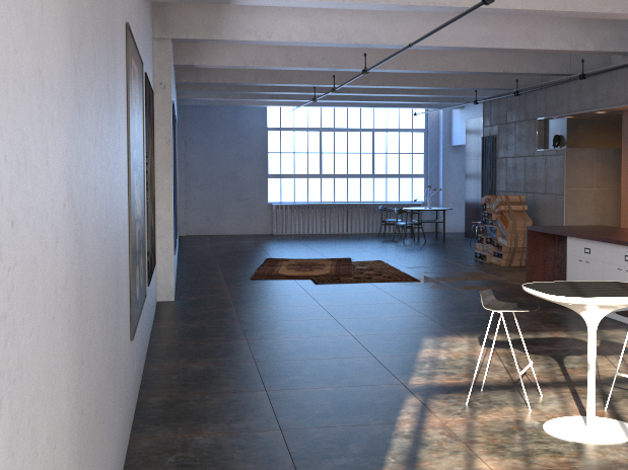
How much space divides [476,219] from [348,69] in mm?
9151

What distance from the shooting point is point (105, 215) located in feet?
13.9

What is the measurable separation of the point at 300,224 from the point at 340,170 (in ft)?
6.39

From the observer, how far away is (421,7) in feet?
31.1

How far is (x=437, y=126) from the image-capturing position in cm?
2584

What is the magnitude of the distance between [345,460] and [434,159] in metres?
21.1

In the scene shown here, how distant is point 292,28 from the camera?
12.0 meters

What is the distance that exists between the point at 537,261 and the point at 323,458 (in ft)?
25.6

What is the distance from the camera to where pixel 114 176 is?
4.82 metres

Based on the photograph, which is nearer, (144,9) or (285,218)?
(144,9)

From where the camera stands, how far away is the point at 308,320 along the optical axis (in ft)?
34.2

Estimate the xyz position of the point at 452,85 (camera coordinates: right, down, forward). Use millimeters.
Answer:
(2849, -3071, 18260)

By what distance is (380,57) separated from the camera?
15153mm

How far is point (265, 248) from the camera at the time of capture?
20.5m

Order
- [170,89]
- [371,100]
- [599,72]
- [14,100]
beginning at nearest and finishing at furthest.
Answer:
[14,100]
[170,89]
[599,72]
[371,100]

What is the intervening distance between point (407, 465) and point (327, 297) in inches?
282

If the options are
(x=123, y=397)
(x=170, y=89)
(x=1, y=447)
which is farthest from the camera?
(x=170, y=89)

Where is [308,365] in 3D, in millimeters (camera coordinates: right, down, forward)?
(-41, 1157, 8011)

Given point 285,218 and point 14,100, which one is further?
point 285,218

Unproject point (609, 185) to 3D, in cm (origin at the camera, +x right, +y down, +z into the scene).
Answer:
(516, -86, 1542)

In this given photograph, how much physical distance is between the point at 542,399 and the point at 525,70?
996cm

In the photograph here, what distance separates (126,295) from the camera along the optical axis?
5721 mm

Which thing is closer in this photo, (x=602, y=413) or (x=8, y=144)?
(x=8, y=144)
